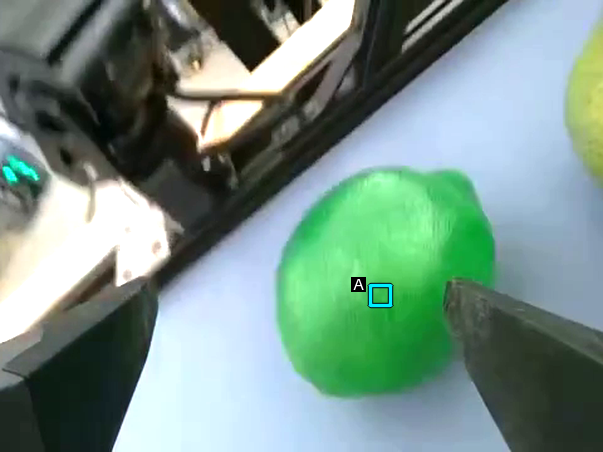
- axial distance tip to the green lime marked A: 9 mm
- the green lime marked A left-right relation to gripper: Right
